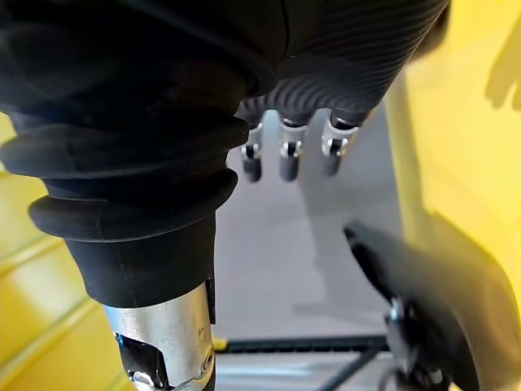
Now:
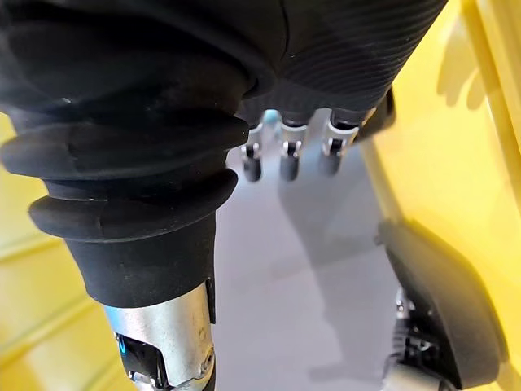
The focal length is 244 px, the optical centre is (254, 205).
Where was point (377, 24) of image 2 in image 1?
on the gripper
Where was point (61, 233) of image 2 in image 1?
on the gripper
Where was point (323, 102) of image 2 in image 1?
on the gripper
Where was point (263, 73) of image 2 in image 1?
on the gripper
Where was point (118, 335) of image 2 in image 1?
on the gripper
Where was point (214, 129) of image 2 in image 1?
on the gripper
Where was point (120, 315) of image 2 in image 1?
on the gripper
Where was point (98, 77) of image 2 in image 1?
on the gripper
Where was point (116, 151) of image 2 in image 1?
on the gripper
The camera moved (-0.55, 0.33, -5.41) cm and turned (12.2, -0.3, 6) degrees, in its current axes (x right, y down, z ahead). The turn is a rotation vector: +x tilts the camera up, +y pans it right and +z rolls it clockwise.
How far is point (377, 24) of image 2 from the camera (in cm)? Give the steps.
Match in image 1: it moves with the camera, so can't triangulate
Estimated depth ≈ 6.4 cm
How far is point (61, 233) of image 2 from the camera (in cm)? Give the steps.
Match in image 1: it moves with the camera, so can't triangulate
Estimated depth ≈ 6.1 cm
